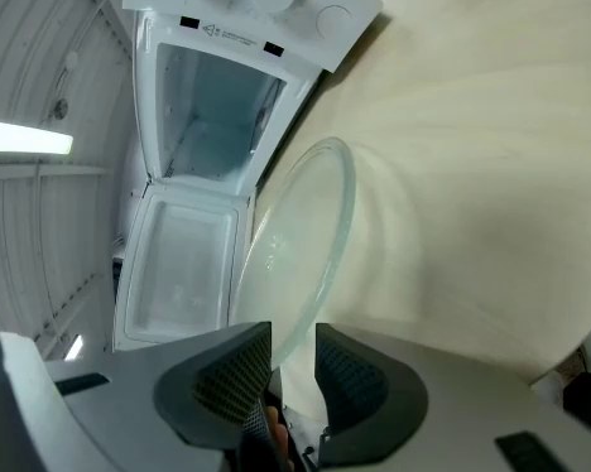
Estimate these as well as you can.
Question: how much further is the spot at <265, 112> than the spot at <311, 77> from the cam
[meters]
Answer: around 0.159 metres

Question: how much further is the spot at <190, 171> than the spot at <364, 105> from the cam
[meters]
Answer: around 0.250 metres

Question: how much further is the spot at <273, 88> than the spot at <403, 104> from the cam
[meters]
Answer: around 0.235 metres

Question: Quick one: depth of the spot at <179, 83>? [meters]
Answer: around 0.312 metres

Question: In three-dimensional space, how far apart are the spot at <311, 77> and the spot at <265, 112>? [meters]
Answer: around 0.189 metres

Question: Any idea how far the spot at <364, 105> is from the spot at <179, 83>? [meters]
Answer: around 0.417 metres

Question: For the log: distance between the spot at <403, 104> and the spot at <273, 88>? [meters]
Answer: around 0.346 metres

